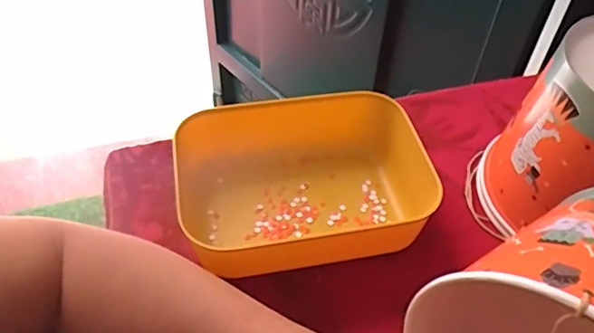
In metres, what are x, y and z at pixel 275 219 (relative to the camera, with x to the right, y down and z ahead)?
(-0.017, 0.043, 0.427)

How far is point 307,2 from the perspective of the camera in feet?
2.94

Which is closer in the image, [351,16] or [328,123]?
[328,123]

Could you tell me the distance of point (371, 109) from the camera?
1.504ft

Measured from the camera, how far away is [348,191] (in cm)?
45.0

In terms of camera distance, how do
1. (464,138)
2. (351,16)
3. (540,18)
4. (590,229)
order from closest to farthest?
(590,229)
(464,138)
(540,18)
(351,16)

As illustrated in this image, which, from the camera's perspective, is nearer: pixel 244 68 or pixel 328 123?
pixel 328 123

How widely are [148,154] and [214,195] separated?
0.09 m

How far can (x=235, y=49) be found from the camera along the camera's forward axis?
1.23 meters

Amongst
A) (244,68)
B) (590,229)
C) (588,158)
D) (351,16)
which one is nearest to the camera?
(590,229)

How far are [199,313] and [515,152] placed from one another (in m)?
0.26

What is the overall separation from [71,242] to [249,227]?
0.14m

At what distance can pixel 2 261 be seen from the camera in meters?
0.31

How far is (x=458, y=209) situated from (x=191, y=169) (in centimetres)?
23.1

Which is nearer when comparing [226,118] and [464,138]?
[226,118]

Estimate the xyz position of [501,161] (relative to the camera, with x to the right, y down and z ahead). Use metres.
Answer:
(0.165, -0.004, 0.422)

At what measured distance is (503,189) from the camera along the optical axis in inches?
16.54

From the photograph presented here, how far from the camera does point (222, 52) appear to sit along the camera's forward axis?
1.28 meters

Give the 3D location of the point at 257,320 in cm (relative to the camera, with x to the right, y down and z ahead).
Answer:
(-2.3, 9.1, 30.7)

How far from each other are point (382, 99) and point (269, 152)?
111 millimetres

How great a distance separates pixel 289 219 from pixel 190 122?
0.11 metres

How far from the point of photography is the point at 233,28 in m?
1.25

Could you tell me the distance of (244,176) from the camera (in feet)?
1.52
